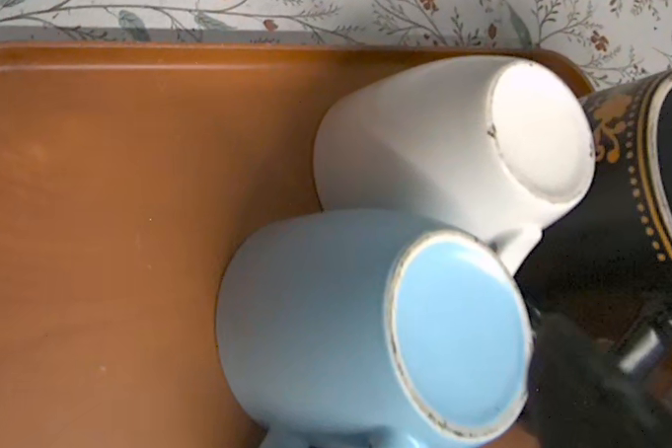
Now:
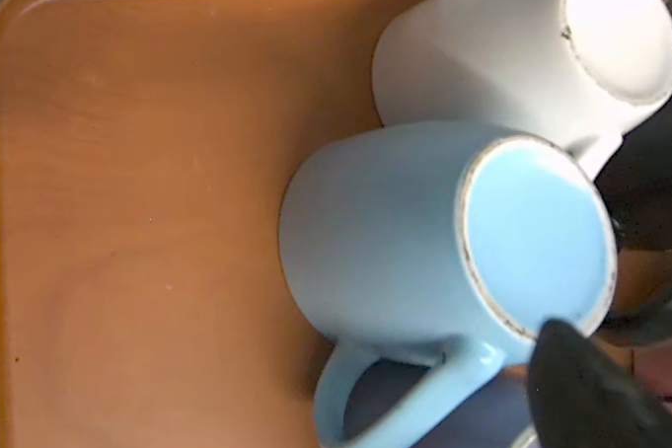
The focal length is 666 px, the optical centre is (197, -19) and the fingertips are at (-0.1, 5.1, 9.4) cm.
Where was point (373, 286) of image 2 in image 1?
[305, 373]
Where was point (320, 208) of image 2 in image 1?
[257, 291]
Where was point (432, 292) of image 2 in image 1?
[361, 382]
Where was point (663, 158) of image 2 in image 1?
[578, 253]
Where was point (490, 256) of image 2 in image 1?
[416, 348]
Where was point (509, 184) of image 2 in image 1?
[435, 277]
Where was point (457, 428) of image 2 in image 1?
out of view
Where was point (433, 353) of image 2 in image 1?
[361, 444]
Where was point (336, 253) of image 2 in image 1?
[271, 338]
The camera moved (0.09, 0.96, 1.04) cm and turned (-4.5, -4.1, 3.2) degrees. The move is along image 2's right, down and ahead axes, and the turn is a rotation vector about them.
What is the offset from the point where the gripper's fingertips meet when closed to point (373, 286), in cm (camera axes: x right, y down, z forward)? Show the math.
Same point in image 1: (305, 373)
Lens distortion: small, but non-square pixels can throw off triangulation
Estimated depth ≈ 22.5 cm
Right of the camera ≈ 5.9 cm
Down from the camera ≈ 9.6 cm
Offset = (right, down, depth) − fingertips = (5.9, 9.6, 22.5) − (-0.1, 5.1, 9.4) = (6.0, 4.5, 13.1) cm
If I closed now, would that point be between the fingertips? no
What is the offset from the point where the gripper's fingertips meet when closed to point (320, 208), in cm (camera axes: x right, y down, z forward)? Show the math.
Same point in image 1: (257, 291)
Lens distortion: small, but non-square pixels can throw off triangulation
Estimated depth ≈ 26.0 cm
Right of the camera ≈ 4.8 cm
Down from the camera ≈ 8.3 cm
Offset = (right, down, depth) − fingertips = (4.8, 8.3, 26.0) − (-0.1, 5.1, 9.4) = (4.9, 3.2, 16.6) cm
If I closed now, would that point be between the fingertips? no
